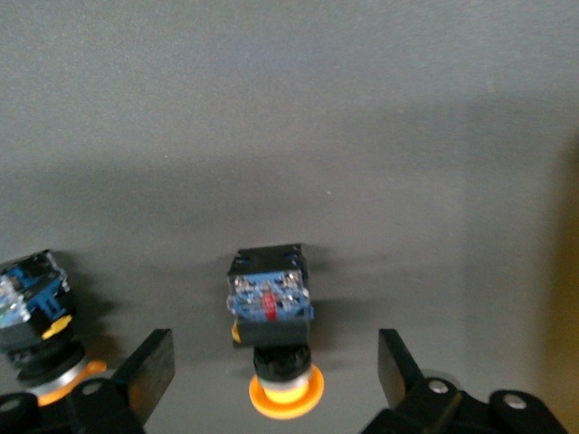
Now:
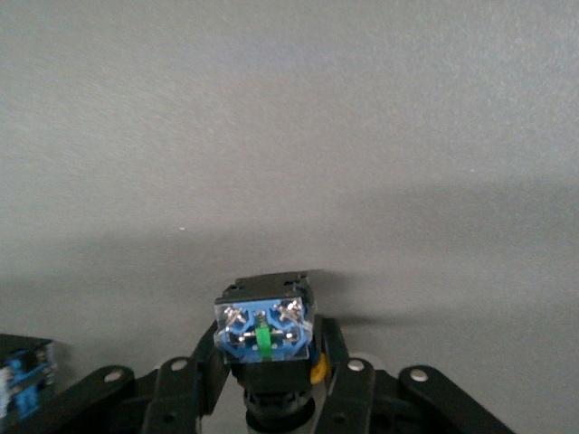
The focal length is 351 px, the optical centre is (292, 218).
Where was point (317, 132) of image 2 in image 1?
[14, 119]
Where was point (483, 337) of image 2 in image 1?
[202, 296]
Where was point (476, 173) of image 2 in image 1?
[168, 157]
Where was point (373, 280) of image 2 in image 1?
[100, 253]
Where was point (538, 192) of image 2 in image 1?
[225, 173]
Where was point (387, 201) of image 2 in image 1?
[95, 183]
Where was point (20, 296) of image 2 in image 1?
out of view
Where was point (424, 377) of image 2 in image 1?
on the gripper
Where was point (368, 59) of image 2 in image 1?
[44, 44]
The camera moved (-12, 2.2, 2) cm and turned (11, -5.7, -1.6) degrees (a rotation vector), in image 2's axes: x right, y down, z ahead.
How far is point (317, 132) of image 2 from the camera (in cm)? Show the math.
Same point in image 1: (14, 119)
Lens distortion: small
Corrected for the turn = (14, 119) rotated by (-11, 5.7, 1.6) degrees = (77, 187)
Shift in x = 77 - 317 = -240 px
Pixels from centre = 77 - 292 = -215 px
Depth = (focal length * move right - pixels from centre * move ahead) / shift = (351 * (-12) - (-215) * 2) / (-240) = (-4212 - (-430)) / (-240) = -3782 / (-240) = 15.8 cm
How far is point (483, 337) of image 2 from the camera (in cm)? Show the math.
Same point in image 1: (202, 296)
Lens distortion: small
Corrected for the turn = (202, 296) rotated by (-11, 5.7, 1.6) degrees = (231, 366)
Shift in x = 231 - 483 = -252 px
Pixels from centre = 231 - 292 = -61 px
Depth = (focal length * move right - pixels from centre * move ahead) / shift = (351 * (-12) - (-61) * 2) / (-252) = (-4212 - (-122)) / (-252) = -4090 / (-252) = 16.2 cm
